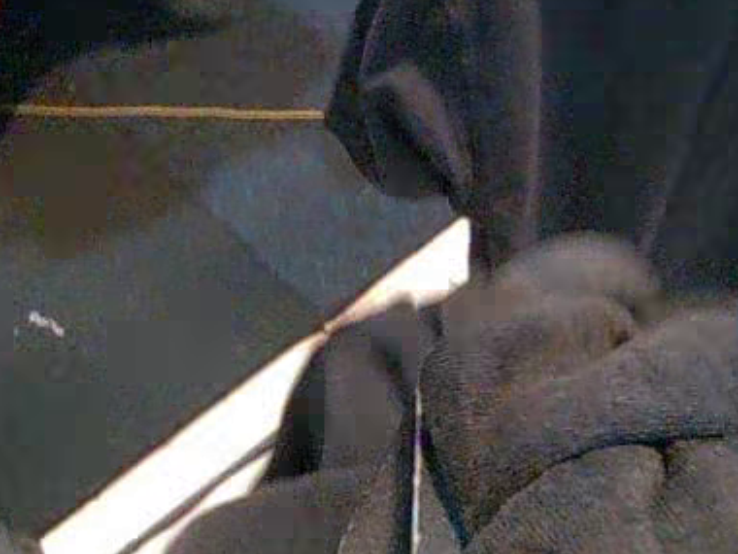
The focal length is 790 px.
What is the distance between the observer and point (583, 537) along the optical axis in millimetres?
67

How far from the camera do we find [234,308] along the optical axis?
109.7 cm

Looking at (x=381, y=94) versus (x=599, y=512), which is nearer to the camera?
(x=599, y=512)

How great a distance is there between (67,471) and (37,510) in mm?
53

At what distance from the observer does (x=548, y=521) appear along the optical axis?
0.069 m

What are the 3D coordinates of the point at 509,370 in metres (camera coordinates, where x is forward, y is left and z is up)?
(0.084, -0.015, -0.010)

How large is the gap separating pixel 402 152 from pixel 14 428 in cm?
74.9

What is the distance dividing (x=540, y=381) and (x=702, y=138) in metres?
0.391

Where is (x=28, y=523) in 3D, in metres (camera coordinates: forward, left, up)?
(0.943, 0.398, -0.289)

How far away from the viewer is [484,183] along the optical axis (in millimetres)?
450

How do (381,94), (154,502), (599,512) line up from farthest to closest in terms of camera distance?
(154,502)
(381,94)
(599,512)

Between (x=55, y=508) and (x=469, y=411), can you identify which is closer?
(x=469, y=411)

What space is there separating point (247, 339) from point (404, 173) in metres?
0.617

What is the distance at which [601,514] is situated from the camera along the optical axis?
0.069 m

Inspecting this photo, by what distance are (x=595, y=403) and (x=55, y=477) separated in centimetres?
100.8

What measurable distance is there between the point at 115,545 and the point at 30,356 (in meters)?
0.295

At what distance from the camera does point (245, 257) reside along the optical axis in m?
1.143

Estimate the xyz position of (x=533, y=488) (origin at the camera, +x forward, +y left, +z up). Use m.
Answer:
(0.073, -0.016, -0.020)

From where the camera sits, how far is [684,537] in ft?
0.222

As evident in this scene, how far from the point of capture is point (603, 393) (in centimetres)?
7.7

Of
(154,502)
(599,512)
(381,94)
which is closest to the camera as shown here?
(599,512)

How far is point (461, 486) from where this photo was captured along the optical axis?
7.5cm
